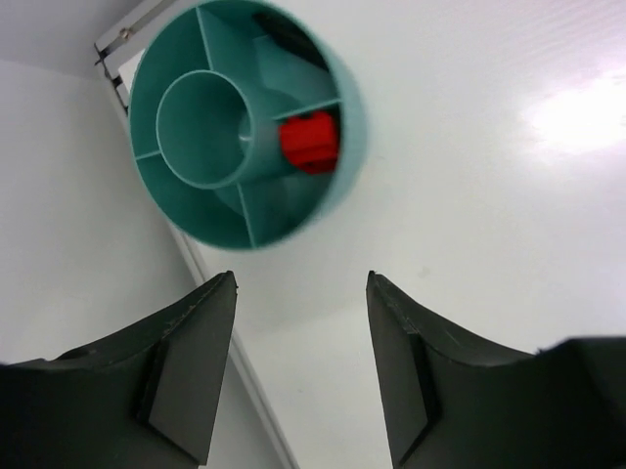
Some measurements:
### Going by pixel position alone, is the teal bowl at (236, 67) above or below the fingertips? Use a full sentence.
The teal bowl at (236, 67) appears above the fingertips in the photo.

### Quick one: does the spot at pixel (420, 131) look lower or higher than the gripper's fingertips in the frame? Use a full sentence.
In the frame, the spot at pixel (420, 131) appears higher than the gripper's fingertips.

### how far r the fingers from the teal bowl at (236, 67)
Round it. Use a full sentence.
The gap between the jaw tips and the teal bowl is about 16cm.

